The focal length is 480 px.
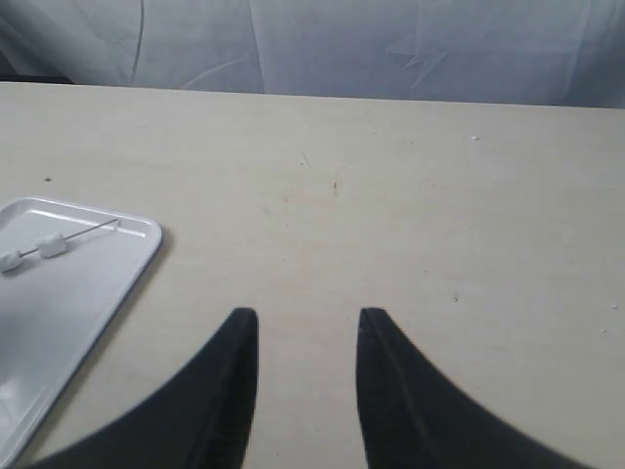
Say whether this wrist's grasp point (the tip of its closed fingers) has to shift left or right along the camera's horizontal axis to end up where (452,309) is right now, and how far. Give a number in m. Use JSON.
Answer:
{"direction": "right", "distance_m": 0.123}

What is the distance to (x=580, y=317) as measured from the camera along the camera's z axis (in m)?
0.408

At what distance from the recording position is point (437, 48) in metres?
0.705

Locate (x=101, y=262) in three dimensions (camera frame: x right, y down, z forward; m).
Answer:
(-0.205, 0.047, 0.471)

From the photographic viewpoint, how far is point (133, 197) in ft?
1.765

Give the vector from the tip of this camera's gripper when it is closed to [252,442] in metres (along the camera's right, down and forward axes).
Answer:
(-0.042, 0.133, 0.230)

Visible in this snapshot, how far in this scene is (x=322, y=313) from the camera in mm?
422

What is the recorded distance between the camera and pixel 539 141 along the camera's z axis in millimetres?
574

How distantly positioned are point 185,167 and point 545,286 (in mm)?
402

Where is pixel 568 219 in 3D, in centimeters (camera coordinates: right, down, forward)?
(25.8, 0.5, 48.6)

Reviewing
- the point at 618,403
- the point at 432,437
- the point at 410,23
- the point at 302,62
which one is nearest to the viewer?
the point at 432,437

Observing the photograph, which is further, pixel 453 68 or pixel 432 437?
pixel 453 68

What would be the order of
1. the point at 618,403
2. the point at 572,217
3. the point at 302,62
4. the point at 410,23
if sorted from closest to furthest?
the point at 618,403
the point at 572,217
the point at 410,23
the point at 302,62

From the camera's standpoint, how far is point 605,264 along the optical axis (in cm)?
44.6

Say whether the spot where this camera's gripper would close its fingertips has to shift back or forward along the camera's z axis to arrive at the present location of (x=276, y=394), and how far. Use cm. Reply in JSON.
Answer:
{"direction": "forward", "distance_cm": 25.4}

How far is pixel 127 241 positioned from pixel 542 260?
1.321 feet

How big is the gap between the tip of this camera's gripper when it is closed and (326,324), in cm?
30.1

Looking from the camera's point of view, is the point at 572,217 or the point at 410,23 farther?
the point at 410,23

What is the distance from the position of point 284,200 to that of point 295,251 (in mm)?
74

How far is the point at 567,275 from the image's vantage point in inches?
17.28

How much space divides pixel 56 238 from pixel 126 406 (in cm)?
20.8

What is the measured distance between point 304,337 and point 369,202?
173 mm

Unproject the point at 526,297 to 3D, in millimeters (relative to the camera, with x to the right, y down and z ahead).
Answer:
(189, 73, 424)

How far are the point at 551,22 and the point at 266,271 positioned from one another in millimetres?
517

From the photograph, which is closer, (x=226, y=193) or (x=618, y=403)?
(x=618, y=403)

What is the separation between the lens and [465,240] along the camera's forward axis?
0.472 meters

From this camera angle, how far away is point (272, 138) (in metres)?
0.603
